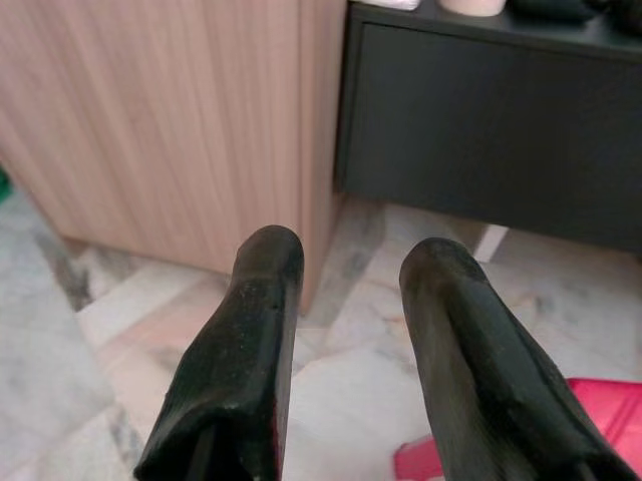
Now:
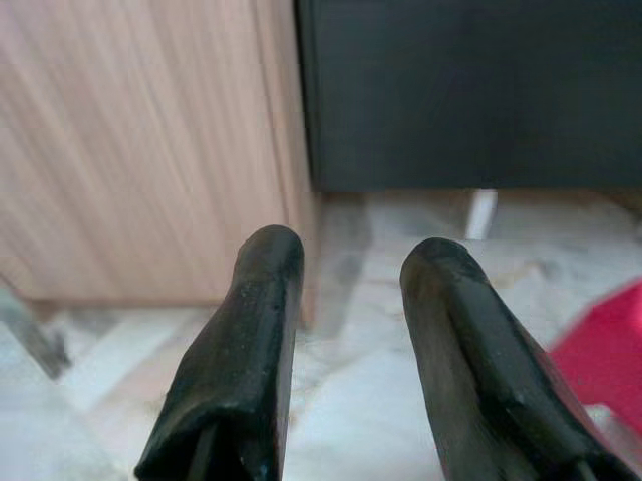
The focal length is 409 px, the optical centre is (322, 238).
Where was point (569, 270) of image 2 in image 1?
[563, 310]
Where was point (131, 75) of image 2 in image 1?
[180, 78]
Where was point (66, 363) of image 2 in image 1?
[88, 298]
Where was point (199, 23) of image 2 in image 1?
[248, 48]
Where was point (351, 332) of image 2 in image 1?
[343, 325]
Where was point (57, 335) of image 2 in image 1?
[84, 272]
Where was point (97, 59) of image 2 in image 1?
[152, 59]
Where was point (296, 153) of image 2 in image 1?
[320, 165]
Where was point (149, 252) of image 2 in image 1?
[174, 222]
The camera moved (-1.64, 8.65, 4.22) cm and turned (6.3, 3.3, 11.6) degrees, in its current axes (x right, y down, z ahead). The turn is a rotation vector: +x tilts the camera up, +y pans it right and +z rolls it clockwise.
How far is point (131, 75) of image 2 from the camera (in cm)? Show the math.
In image 1: (180, 78)
Lens distortion: small
With the camera's turn undone = (180, 78) rotated by (-6.3, -3.3, -11.6) degrees = (133, 158)
Shift in y = 158 − 75 = 83 px
Pixels from centre = 158 − 238 = -80 px
Depth = (focal length × move down − pixels from centre × move ahead) / shift = (409 × 8.65 − (-80) × 4.22) / 83 = (3537.85 − (-337.6)) / 83 = 3875.45 / 83 = 46.7 cm
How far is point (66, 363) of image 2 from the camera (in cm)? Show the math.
In image 1: (88, 298)
Lens distortion: small
With the camera's turn undone = (88, 298) rotated by (-6.3, -3.3, -11.6) degrees = (71, 400)
Shift in y = 400 − 363 = 37 px
Pixels from centre = 400 − 238 = 162 px
Depth = (focal length × move down − pixels from centre × move ahead) / shift = (409 × 8.65 − 162 × 4.22) / 37 = (3537.85 − 683.64) / 37 = 2854.21 / 37 = 77.1 cm
